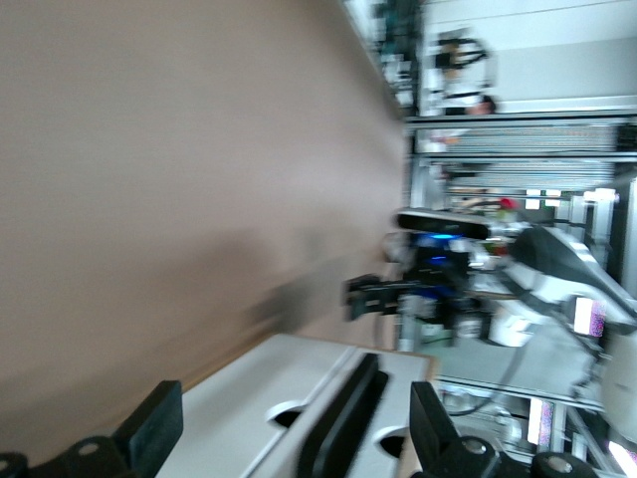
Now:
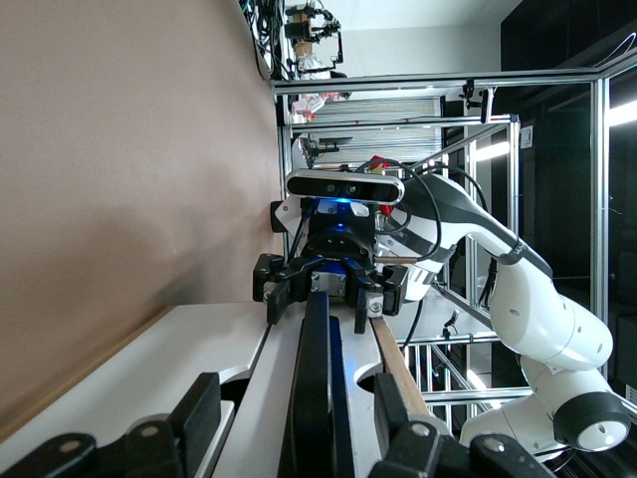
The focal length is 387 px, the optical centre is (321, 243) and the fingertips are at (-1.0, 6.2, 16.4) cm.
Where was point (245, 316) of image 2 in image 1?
[322, 355]
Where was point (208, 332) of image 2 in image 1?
[290, 363]
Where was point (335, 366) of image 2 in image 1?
[355, 421]
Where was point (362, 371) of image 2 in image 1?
[387, 431]
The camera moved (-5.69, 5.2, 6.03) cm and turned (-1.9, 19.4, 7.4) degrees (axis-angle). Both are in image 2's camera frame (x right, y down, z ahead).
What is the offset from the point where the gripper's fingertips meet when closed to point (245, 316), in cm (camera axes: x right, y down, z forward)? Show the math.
In image 1: (322, 355)
Lens distortion: small
Without the rotation = (322, 355) rotated by (1.9, -19.4, -7.4) degrees = (202, 354)
Shift in x = 202 − 245 = -43 px
Pixels from centre = 202 − 321 = -119 px
Depth = (focal length × move right − pixels from centre × move ahead) ÷ shift = (387 × (-5.69) − (-119) × 6.03) ÷ (-43) = (-2202.03 − (-717.57)) ÷ (-43) = -1484.46 ÷ (-43) = 34.5 cm
Right of the camera = (x − centre x) × depth ÷ focal length = (245 − 321) × 34.5 ÷ 387 = -6.8 cm
Down from the camera = (y − centre y) × depth ÷ focal length = (316 − 243) × 34.5 ÷ 387 = 6.5 cm
From the fingertips = (right, down, depth) − fingertips = (-6.8, 6.5, 34.5) − (-1.0, 6.2, 16.4) = (-5.8, 0.3, 18.1) cm
Between the fingers? no
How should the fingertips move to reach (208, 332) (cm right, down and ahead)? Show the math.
In image 1: (290, 363)
Lens distortion: small
Without the rotation = (290, 363) rotated by (1.9, -19.4, -7.4) degrees = (167, 370)
Shift in x = 167 − 208 = -41 px
Pixels from centre = 167 − 321 = -154 px
Depth = (focal length × move right − pixels from centre × move ahead) ÷ shift = (387 × (-5.69) − (-154) × 6.03) ÷ (-41) = (-2202.03 − (-928.62)) ÷ (-41) = -1273.41 ÷ (-41) = 31.1 cm
Right of the camera = (x − centre x) × depth ÷ focal length = (208 − 321) × 31.1 ÷ 387 = -9.1 cm
Down from the camera = (y − centre y) × depth ÷ focal length = (332 − 243) × 31.1 ÷ 387 = 7.2 cm
From the fingertips = (right, down, depth) − fingertips = (-9.1, 7.2, 31.1) − (-1.0, 6.2, 16.4) = (-8.1, 1.0, 14.7) cm
Between the fingers? no
